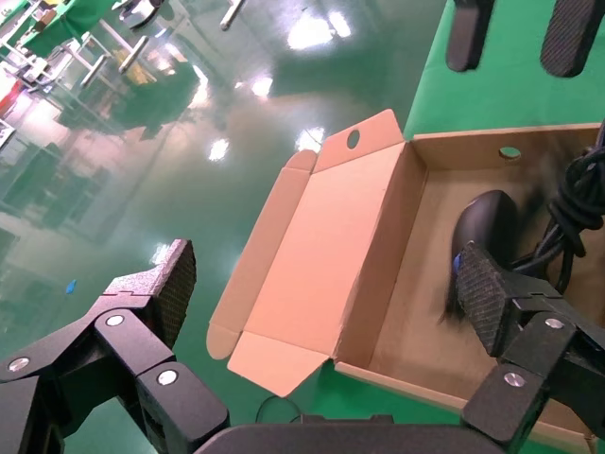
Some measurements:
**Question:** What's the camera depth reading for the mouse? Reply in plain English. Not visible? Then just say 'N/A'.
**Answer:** The scene depth at the mouse is 33.0 cm.

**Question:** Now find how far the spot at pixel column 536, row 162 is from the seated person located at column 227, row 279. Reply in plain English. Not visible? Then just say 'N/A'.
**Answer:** N/A

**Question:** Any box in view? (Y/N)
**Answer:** Y

